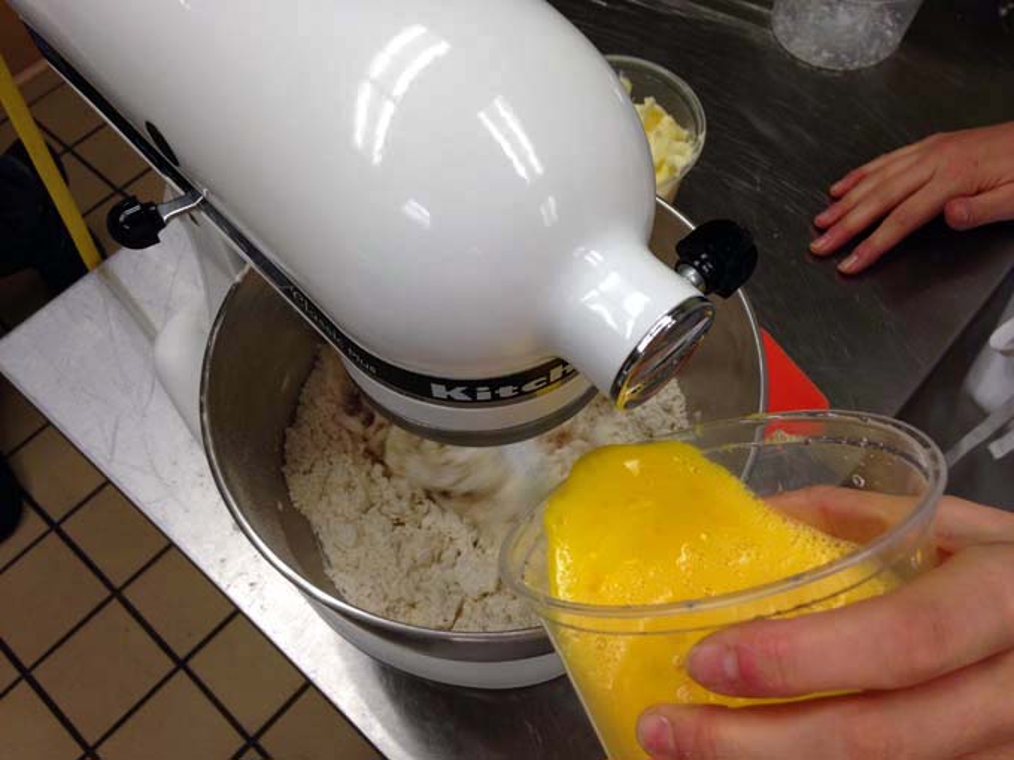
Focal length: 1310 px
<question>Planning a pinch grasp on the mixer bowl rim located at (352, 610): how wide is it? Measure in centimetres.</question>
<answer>It measures about 19.1 centimetres.</answer>
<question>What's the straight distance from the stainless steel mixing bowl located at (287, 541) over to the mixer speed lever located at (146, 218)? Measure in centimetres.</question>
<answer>Close to 14.9 centimetres.</answer>
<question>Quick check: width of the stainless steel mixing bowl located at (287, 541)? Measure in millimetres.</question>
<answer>Close to 237 millimetres.</answer>
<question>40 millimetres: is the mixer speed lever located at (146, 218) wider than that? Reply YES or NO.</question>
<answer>NO</answer>
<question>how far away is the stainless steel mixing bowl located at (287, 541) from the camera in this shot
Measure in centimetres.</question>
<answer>Depth: 54.4 centimetres.</answer>
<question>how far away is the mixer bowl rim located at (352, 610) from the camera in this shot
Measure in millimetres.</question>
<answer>It's 478 millimetres away.</answer>
